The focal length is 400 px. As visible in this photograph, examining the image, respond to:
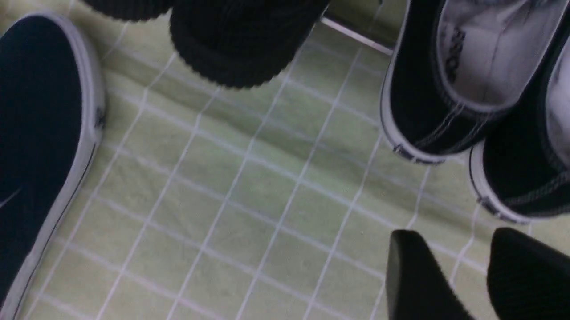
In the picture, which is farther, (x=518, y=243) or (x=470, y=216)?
(x=470, y=216)

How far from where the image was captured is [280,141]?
0.344m

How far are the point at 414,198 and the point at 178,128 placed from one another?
0.207m

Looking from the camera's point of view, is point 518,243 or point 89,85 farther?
point 89,85

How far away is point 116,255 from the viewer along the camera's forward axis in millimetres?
322

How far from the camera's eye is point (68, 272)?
318mm

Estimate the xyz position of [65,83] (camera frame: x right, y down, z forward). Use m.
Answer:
(-0.162, -0.059, 0.299)

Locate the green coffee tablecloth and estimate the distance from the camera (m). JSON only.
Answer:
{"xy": [267, 190], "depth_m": 0.336}

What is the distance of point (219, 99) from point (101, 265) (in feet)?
0.540

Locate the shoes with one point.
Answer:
[445, 89]

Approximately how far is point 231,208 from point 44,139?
14.7 cm

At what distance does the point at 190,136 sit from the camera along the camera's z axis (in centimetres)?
34.1

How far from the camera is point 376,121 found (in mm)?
351

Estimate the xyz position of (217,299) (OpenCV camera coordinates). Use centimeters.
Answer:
(-5.3, 10.8, 31.8)

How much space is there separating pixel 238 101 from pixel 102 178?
0.422 feet

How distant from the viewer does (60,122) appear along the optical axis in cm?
30.0

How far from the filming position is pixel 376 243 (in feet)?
1.085

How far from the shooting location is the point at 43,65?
29.6cm
